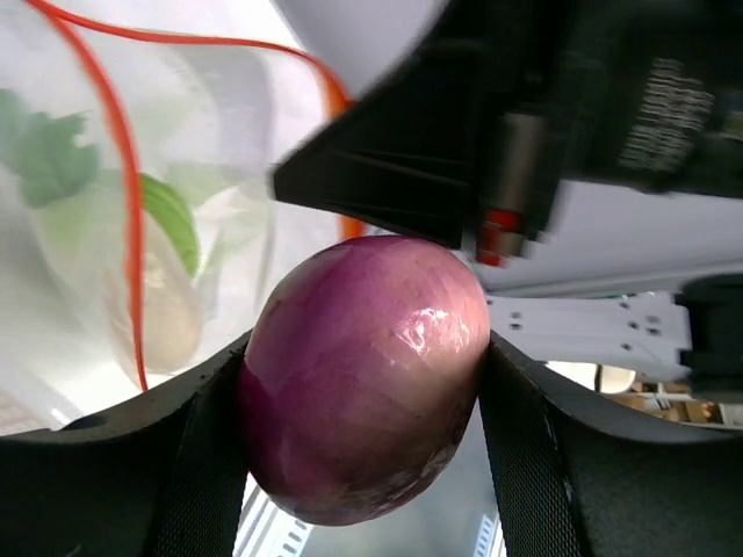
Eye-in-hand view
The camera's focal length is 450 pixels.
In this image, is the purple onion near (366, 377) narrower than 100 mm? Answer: yes
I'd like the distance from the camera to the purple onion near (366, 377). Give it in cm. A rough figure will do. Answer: 9
